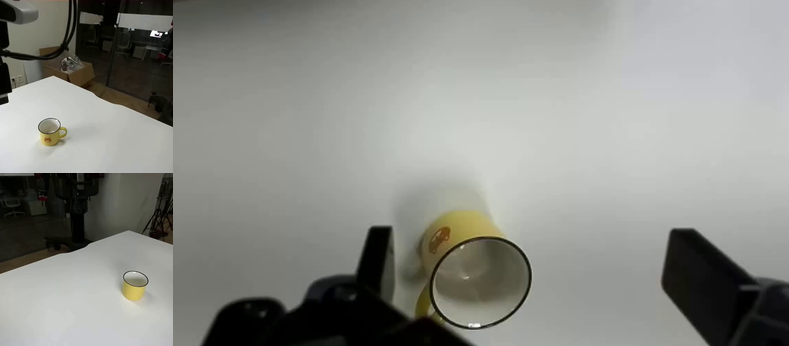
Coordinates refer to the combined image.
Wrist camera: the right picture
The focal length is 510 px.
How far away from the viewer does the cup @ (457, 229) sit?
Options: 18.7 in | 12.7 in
18.7 in
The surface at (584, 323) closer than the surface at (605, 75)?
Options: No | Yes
No
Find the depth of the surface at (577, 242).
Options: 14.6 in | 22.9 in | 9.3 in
22.9 in
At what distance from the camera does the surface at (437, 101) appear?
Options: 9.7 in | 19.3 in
19.3 in
